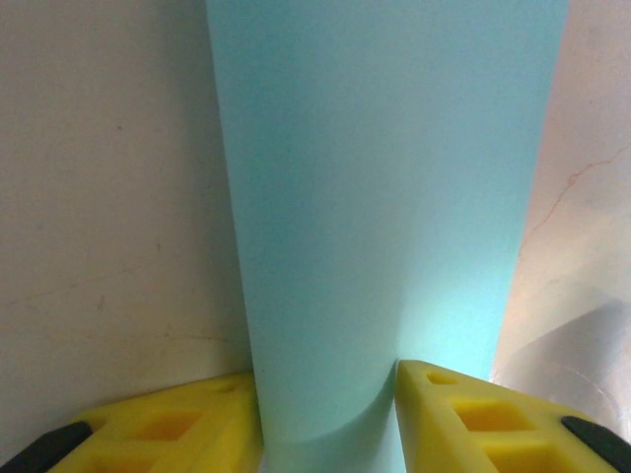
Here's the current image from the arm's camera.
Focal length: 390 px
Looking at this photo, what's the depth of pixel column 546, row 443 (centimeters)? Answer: 5.7
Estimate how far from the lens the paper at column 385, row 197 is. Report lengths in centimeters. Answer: 8.0
